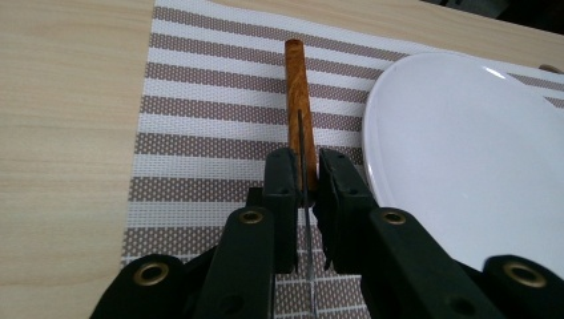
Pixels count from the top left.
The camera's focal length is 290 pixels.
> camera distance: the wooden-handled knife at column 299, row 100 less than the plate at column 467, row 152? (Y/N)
Y.
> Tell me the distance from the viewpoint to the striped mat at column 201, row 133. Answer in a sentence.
The striped mat at column 201, row 133 sits about 14.6 centimeters away.
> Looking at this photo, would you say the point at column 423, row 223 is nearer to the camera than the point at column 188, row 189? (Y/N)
N.
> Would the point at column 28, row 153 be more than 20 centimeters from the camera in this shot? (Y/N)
N.
